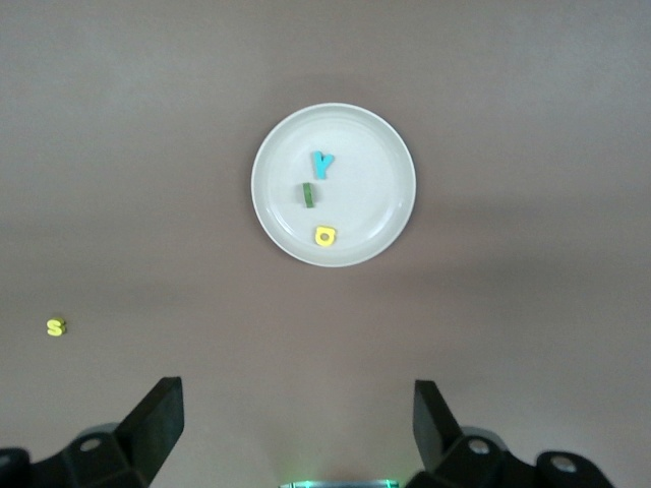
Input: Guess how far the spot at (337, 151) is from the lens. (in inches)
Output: 18.9 in.
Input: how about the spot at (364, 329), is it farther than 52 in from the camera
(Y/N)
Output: N.
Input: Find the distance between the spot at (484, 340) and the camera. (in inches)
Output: 21.8 in.
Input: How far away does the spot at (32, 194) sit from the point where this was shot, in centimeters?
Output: 49.7 cm.
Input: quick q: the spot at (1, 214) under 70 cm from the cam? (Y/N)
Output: Y.
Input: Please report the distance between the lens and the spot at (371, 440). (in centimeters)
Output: 60.5 cm.
